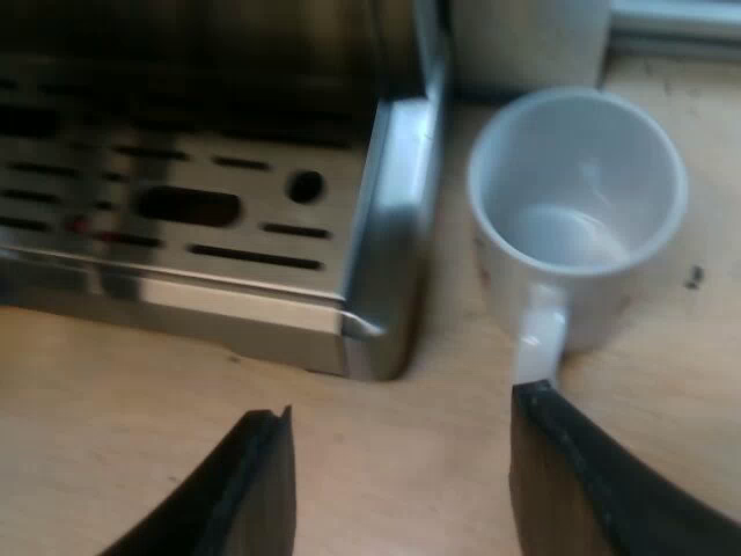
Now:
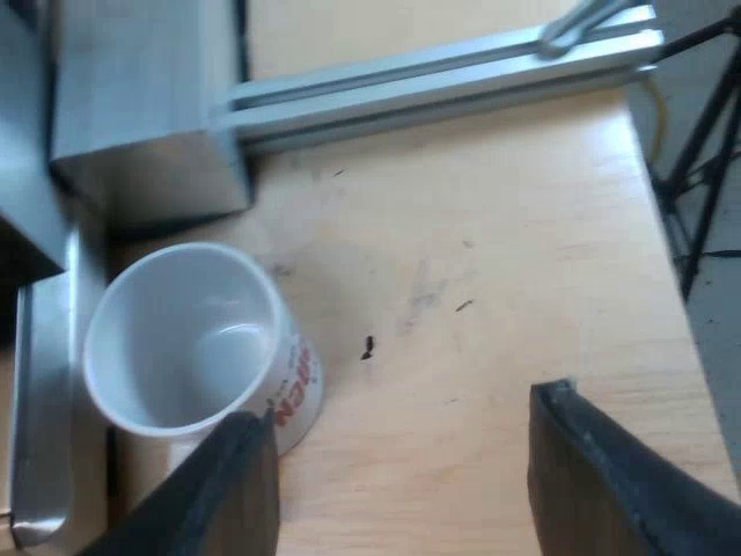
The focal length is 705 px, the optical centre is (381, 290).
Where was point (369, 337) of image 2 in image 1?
[697, 268]
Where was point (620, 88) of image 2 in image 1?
out of view
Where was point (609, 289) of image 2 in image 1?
out of view
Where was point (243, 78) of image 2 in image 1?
out of view
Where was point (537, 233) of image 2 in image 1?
out of view
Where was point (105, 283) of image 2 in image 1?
[442, 130]
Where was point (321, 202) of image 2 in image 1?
[672, 117]
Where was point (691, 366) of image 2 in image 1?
out of view
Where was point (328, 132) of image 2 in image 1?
[702, 48]
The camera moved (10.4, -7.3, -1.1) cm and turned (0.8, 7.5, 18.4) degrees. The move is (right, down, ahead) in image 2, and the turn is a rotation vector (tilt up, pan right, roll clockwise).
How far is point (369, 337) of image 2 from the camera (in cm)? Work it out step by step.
Same point in image 1: (697, 268)
Lens distortion: small
With the camera's turn undone = (697, 268) rotated by (-0.8, -7.5, -18.4) degrees = (573, 199)
Shift in x = 573 − 369 = 204 px
Pixels from centre = 573 − 381 = 192 px
Depth = (focal length × move right − pixels from centre × move ahead) / shift = (705 × 10.4 − 192 × (-1.1)) / 204 = (7332 − (-211.2)) / 204 = 7543.2 / 204 = 37.0 cm
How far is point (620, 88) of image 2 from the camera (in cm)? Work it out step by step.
Same point in image 1: out of view, so can't triangulate
Estimated depth ≈ 41.5 cm
